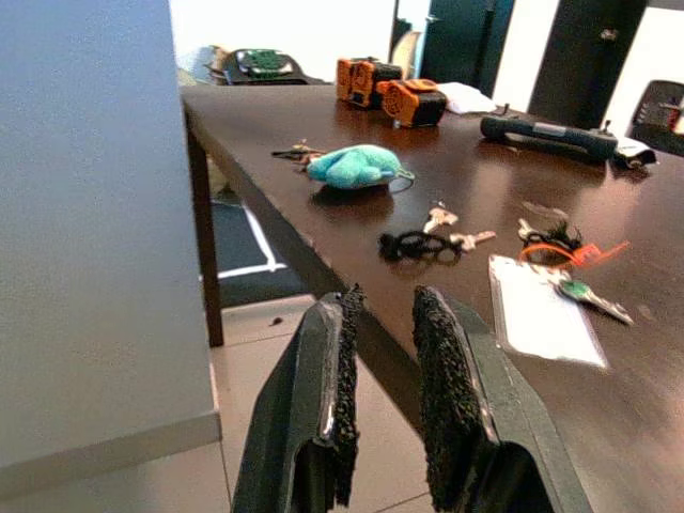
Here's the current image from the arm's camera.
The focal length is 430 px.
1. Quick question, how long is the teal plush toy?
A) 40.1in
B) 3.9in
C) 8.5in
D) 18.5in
B
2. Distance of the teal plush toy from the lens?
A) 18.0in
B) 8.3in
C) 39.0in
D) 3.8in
A
